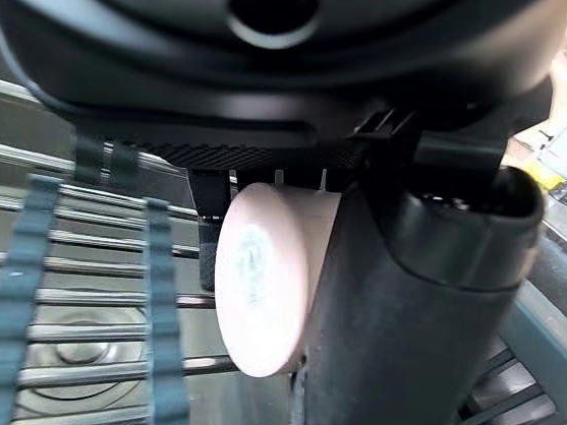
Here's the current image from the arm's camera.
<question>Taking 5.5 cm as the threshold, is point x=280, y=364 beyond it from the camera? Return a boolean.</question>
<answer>true</answer>
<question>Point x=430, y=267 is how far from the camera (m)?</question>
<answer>0.061 m</answer>
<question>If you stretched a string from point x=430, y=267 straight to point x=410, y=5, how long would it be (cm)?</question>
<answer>4.5 cm</answer>
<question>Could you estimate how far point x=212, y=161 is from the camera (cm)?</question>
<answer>9.0 cm</answer>
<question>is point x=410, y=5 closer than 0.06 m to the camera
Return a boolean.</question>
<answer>true</answer>
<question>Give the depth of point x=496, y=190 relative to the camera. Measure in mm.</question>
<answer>66 mm</answer>
